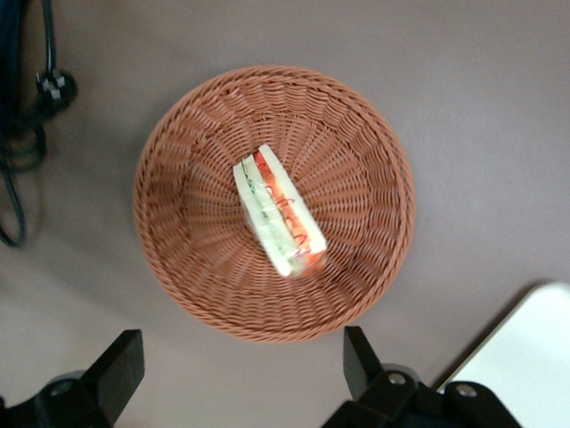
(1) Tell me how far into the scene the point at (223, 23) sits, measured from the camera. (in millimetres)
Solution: 367 millimetres
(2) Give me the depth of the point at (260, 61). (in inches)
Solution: 14.7 inches
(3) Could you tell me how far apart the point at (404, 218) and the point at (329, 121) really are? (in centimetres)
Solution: 12.8 centimetres
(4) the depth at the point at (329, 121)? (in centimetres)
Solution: 36.7 centimetres
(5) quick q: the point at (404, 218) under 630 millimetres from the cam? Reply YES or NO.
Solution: YES
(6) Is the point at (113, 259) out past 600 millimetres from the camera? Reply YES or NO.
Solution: NO
